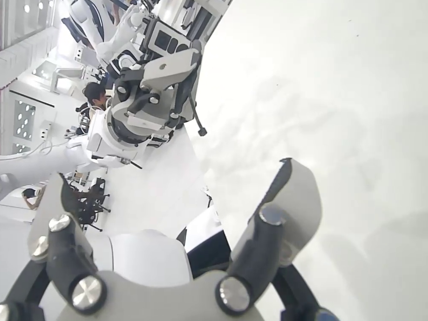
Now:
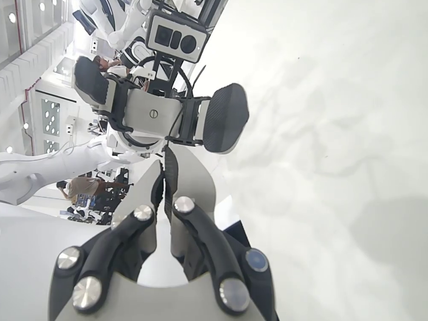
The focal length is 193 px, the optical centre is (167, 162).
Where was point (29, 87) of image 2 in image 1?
[2, 87]
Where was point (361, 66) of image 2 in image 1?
[333, 94]
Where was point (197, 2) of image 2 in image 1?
[183, 26]
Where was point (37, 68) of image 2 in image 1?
[14, 69]
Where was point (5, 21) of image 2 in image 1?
out of view
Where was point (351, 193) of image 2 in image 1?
[327, 202]
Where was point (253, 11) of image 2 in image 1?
[239, 39]
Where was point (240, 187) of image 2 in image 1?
[225, 198]
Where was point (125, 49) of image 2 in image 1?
[112, 60]
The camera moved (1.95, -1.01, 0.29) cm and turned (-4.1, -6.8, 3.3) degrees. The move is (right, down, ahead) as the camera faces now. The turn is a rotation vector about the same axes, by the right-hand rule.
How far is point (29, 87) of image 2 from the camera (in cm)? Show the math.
Match in image 1: (2, 87)
Lens distortion: too large to triangulate
Estimated depth ≈ 475.3 cm
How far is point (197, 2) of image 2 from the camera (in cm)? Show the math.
Match in image 1: (183, 26)
Lens distortion: small
Without the rotation = (183, 26) rotated by (4.1, 6.8, -3.3) degrees = (199, 0)
Parallax in x = 199 − 197 = 2 px, too small to triangulate
Estimated depth ≈ 232.8 cm
